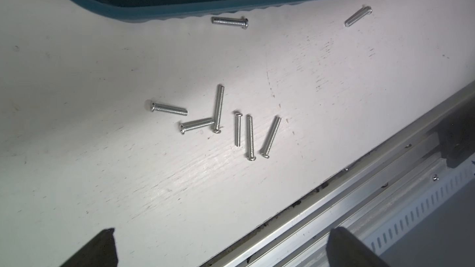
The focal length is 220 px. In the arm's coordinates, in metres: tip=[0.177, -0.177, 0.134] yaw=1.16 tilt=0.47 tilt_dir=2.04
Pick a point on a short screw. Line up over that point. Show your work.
Short screw: at (249, 118)
Where the gripper would land: (185, 155)
Error right in the picture ≈ 0.065 m
Error up in the picture ≈ 0.031 m
Picture right, in the arm's axes = (cos(yaw), sin(yaw)) = (cos(1.16), sin(1.16)) = (0.399, 0.917)
Picture up, in the arm's axes = (-sin(yaw), cos(yaw)) = (-0.917, 0.399)
Move = error right × picture right + error up × picture up = 0.065 × (0.399, 0.917) + 0.031 × (-0.917, 0.399) = (-0.002, 0.072) m
Goal = tip + move = (0.177, -0.177) + (-0.002, 0.072) = (0.175, -0.105) m
Distance to move = √((-0.002)² + 0.072²) = 0.072 m
Lined up already (within 0.02 m)? 0.072 ≥ 0.02, so no
